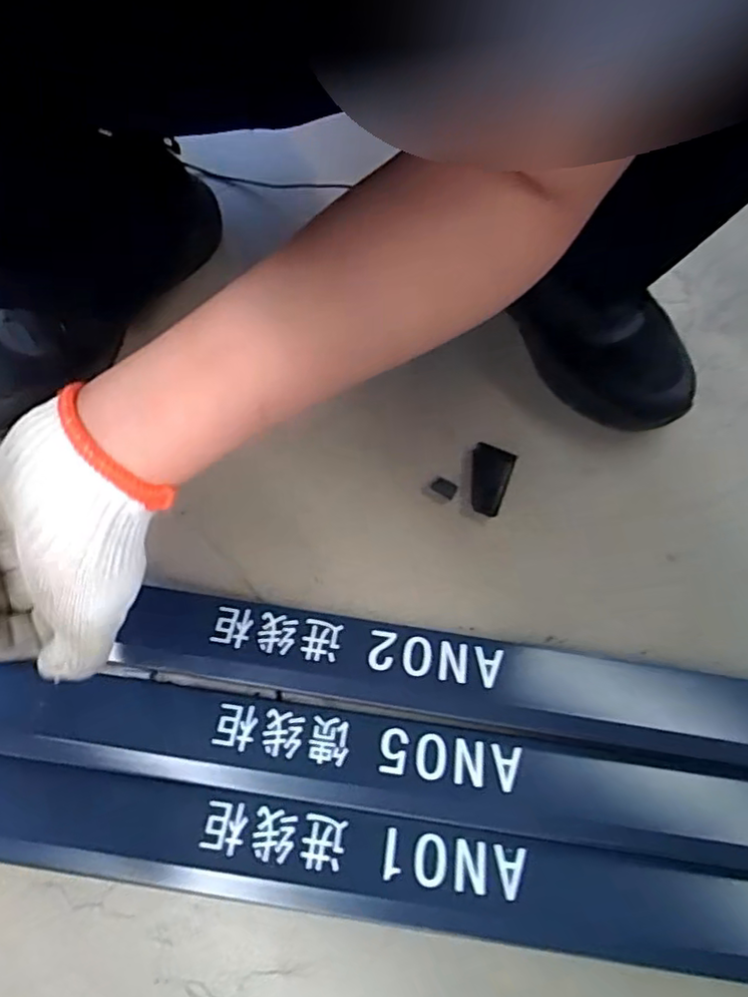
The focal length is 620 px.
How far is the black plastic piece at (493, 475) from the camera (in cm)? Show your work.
Edges: (497, 447), (474, 512)
Physical size ≈ 5.6 cm
Apparent size = √((497 - 474)² + (512 - 447)²) = 69 px
Depth = focal length · physical size / apparent size = 620 · 5.6 / 69 = 50.3 cm
